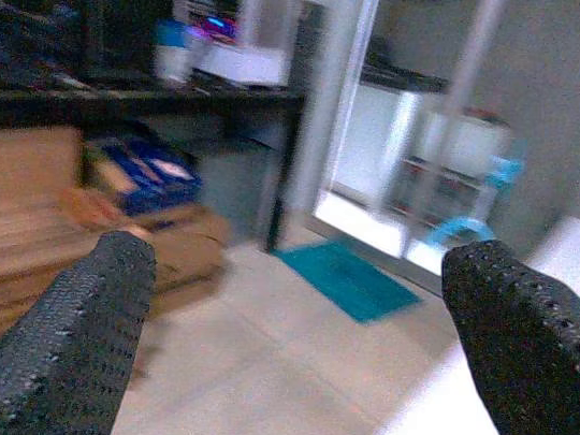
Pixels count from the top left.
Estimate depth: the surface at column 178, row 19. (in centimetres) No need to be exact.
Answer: 121 centimetres.
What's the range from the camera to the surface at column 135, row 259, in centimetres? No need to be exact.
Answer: 9 centimetres.
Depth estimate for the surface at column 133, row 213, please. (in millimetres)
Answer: 1080 millimetres.
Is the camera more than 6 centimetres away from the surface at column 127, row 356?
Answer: Yes.
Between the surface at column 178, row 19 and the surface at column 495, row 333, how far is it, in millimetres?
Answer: 1313 millimetres.
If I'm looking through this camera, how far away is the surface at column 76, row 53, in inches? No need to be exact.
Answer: 39 inches.
